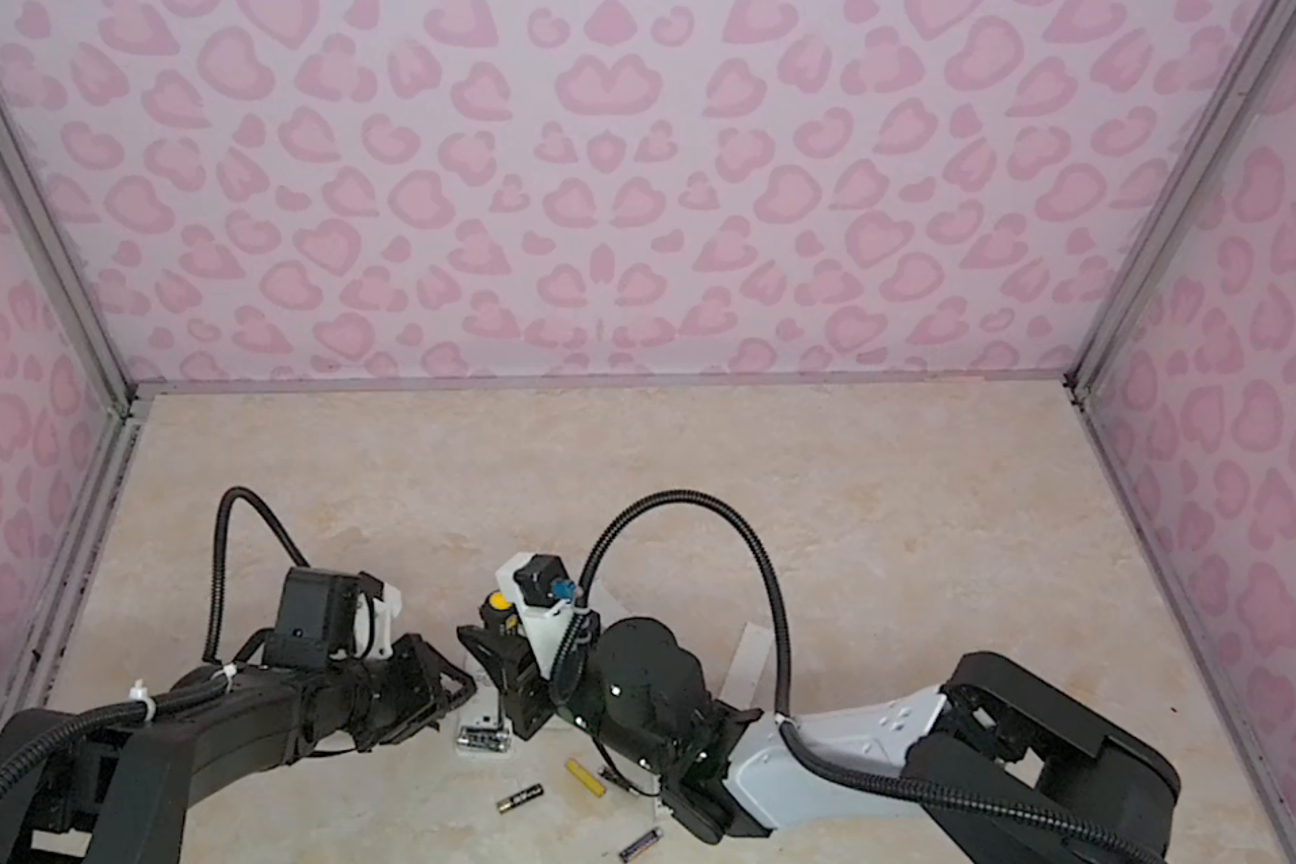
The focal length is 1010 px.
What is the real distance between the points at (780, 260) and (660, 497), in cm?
50.4
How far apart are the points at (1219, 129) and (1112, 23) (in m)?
0.166
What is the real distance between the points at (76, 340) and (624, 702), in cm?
82.3
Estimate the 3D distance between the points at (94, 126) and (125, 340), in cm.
28.2
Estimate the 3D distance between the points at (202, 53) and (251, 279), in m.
0.264
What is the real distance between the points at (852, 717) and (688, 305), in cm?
66.0
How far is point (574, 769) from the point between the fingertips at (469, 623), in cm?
17.9
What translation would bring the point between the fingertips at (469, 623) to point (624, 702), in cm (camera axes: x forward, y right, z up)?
-16.0, 12.0, -3.0
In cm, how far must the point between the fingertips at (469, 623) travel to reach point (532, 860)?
21.3
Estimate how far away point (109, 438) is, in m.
1.231
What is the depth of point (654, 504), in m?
0.734
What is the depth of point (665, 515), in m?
0.736
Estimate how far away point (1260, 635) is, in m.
0.996
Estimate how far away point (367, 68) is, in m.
0.966
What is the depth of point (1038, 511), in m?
1.122
